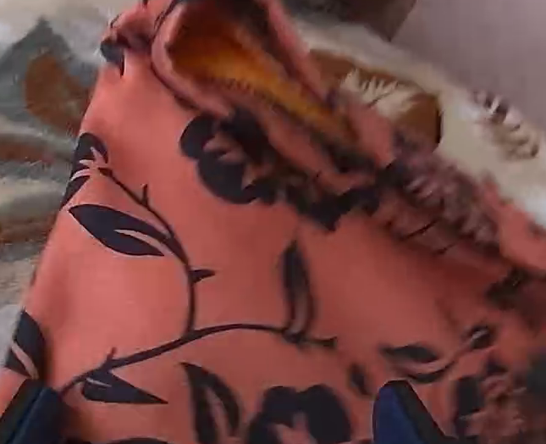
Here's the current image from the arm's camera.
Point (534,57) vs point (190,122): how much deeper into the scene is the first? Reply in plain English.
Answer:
The difference in camera distance, point (534,57) minus point (190,122), is 27.8 cm.
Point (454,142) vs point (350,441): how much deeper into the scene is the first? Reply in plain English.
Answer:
The difference in camera distance, point (454,142) minus point (350,441), is 21.9 cm.
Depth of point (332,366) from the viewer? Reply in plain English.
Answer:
Point (332,366) sits 15.2 cm from the camera.
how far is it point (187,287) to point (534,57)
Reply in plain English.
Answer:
In the real scene, point (187,287) and point (534,57) are separated by 44.9 cm, point to point.
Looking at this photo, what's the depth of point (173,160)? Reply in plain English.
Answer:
In this image, the depth of point (173,160) is roughly 15.5 cm.
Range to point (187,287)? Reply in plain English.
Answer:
Point (187,287) appears at a camera distance of 13.7 cm.
